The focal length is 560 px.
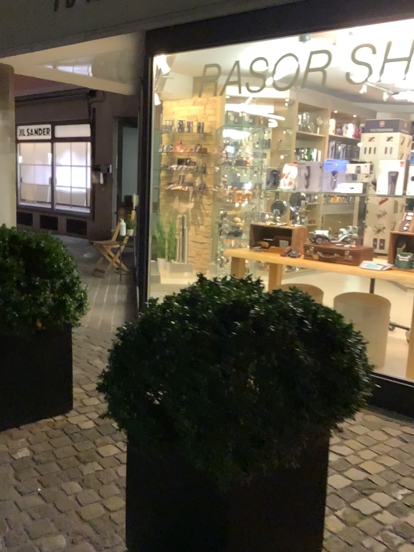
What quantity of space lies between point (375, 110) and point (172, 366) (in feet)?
12.3

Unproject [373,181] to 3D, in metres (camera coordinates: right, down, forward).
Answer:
(1.31, -0.74, 4.42)

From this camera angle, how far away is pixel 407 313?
3860 millimetres

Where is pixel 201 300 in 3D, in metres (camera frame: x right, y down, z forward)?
(-0.02, 0.08, 1.75)

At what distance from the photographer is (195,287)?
1808 mm

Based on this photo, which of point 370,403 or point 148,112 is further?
point 148,112

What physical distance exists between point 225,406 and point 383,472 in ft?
4.75

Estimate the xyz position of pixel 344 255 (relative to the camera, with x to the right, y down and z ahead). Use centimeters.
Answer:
(103, -15, 421)

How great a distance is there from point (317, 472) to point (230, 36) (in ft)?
9.64

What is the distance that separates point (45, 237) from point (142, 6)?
2.21 meters

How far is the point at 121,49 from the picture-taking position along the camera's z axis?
15.0ft

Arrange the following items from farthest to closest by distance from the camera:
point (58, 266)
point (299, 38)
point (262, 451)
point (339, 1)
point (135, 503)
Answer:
1. point (299, 38)
2. point (339, 1)
3. point (58, 266)
4. point (135, 503)
5. point (262, 451)

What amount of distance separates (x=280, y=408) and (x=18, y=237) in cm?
196

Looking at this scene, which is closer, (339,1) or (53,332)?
(53,332)

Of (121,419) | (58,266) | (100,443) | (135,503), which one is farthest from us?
(58,266)

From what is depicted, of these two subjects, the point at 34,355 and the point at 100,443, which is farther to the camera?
the point at 34,355

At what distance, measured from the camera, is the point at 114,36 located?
14.7 feet

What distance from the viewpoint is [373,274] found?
12.6 ft

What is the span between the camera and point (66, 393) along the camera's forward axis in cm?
315

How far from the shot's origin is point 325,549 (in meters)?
2.05

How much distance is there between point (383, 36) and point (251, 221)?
192cm

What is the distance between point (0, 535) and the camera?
2.05 metres

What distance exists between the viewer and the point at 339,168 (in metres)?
4.51
